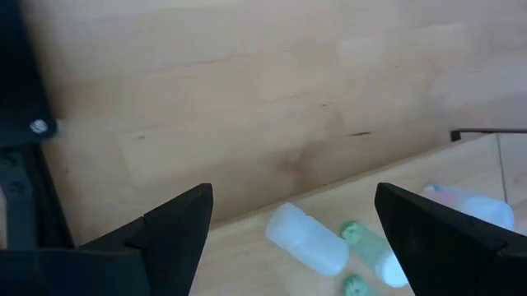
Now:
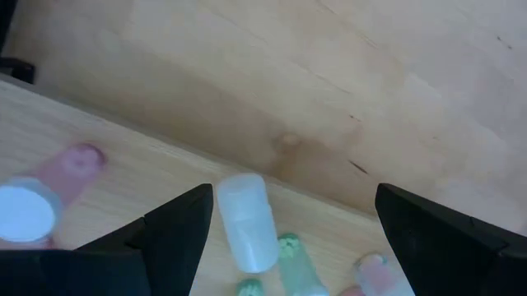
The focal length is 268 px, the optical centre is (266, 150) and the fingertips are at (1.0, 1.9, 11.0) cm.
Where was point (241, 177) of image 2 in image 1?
[276, 213]
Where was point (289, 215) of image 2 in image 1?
[334, 211]
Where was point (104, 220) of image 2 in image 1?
out of view
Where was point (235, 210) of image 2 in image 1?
[289, 238]
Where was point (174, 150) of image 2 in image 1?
[225, 230]
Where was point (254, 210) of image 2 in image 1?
[302, 229]
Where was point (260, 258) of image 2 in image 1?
[337, 259]
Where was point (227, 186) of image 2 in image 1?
[272, 226]
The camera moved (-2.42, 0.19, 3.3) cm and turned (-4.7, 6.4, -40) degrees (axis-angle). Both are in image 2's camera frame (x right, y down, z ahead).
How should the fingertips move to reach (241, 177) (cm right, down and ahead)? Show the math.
Match in image 1: (276, 213)
Lens distortion: small
With the camera's turn undone = (276, 213) rotated by (4.7, -6.4, 40) degrees = (213, 174)
Disparity in x = 213 - 241 = -28 px
Pixels from centre = 213 - 266 = -53 px
Depth = (focal length * move right - pixels from centre * move ahead) / disparity = (268 * (-2.42) - (-53) * 3.3) / (-28) = (-648.56 - (-174.9)) / (-28) = -473.66 / (-28) = 16.9 cm
Right of the camera = (x - centre x) * depth / focal length = (241 - 266) * 16.9 / 268 = -1.6 cm
Down from the camera = (y - centre y) * depth / focal length = (177 - 150) * 16.9 / 268 = 1.7 cm
Offset = (right, down, depth) - fingertips = (-1.6, 1.7, 16.9) - (1.0, 1.9, 11.0) = (-2.6, -0.2, 5.9) cm
Between the fingers? no
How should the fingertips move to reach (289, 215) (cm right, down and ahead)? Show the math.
Match in image 1: (334, 211)
Lens distortion: small
With the camera's turn undone = (334, 211) rotated by (4.7, -6.4, 40) degrees = (258, 208)
Disparity in x = 258 - 289 = -31 px
Pixels from centre = 258 - 266 = -8 px
Depth = (focal length * move right - pixels from centre * move ahead) / disparity = (268 * (-2.42) - (-8) * 3.3) / (-31) = (-648.56 - (-26.4)) / (-31) = -622.16 / (-31) = 20.1 cm
Right of the camera = (x - centre x) * depth / focal length = (289 - 266) * 20.1 / 268 = 1.7 cm
Down from the camera = (y - centre y) * depth / focal length = (215 - 150) * 20.1 / 268 = 4.9 cm
Offset = (right, down, depth) - fingertips = (1.7, 4.9, 20.1) - (1.0, 1.9, 11.0) = (0.7, 3.0, 9.1) cm
Between the fingers? no
